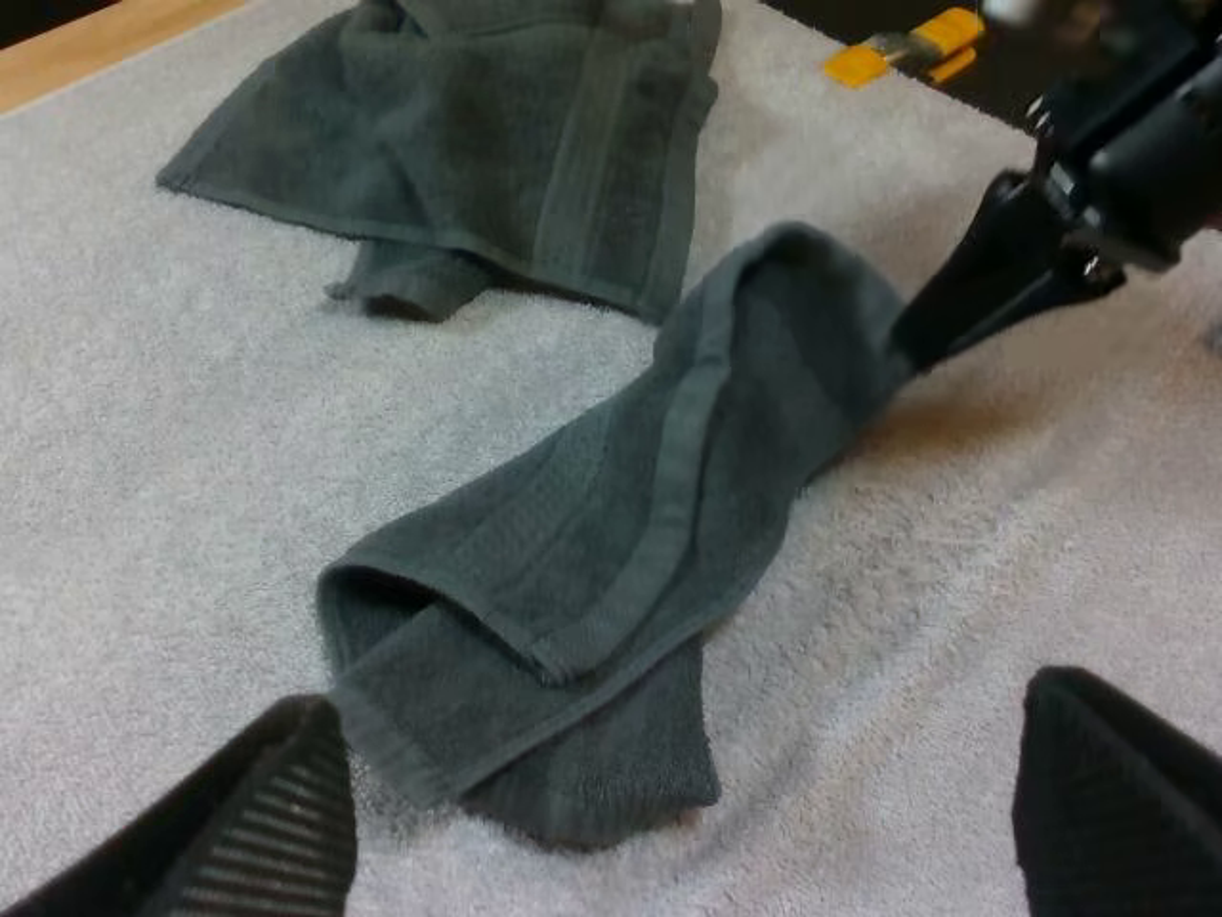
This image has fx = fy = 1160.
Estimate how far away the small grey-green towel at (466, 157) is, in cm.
56.0
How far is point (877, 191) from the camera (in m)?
0.608
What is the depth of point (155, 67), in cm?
61.9
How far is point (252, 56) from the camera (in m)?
0.634
